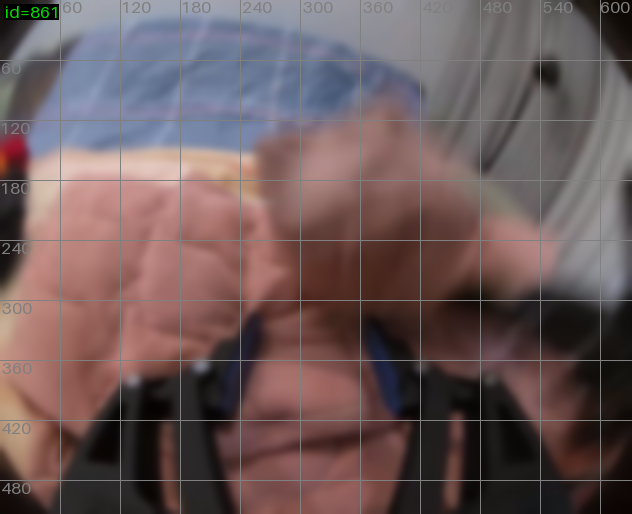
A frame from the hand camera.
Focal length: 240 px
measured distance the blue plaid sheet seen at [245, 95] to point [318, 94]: 24.9 centimetres
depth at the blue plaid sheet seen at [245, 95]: 59.4 centimetres
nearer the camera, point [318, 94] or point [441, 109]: point [318, 94]
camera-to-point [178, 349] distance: 8.6 centimetres
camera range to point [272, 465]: 7.7 centimetres
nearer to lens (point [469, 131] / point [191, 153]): point [191, 153]
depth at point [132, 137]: 44.7 centimetres
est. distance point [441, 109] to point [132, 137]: 140.4 centimetres
